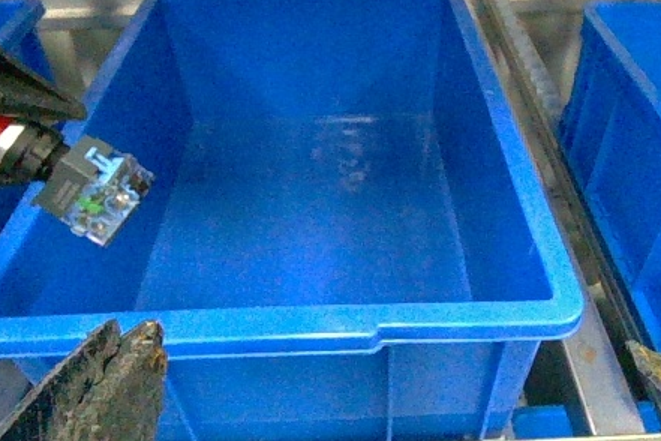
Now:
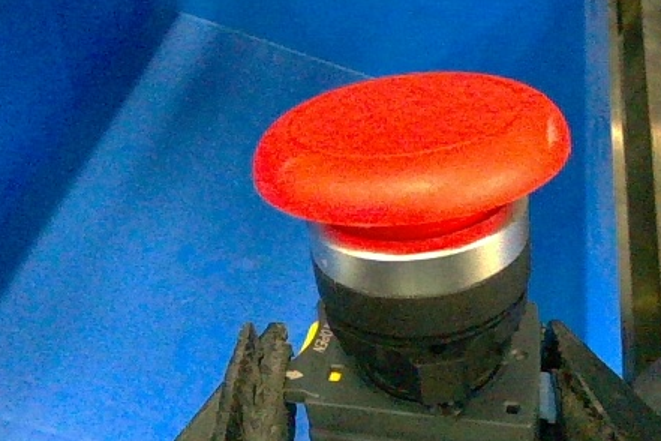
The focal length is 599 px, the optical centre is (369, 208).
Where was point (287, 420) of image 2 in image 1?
on the gripper
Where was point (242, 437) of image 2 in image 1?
on the gripper
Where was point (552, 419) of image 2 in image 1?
on the gripper
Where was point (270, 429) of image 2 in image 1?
on the gripper
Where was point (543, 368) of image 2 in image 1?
on the gripper
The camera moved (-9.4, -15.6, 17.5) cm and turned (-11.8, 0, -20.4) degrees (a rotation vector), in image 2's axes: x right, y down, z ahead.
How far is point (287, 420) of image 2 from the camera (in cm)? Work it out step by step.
Match in image 1: it moves with the camera, so can't triangulate
Depth ≈ 8.1 cm
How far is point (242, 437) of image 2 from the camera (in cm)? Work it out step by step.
Match in image 1: it moves with the camera, so can't triangulate
Depth ≈ 7.5 cm
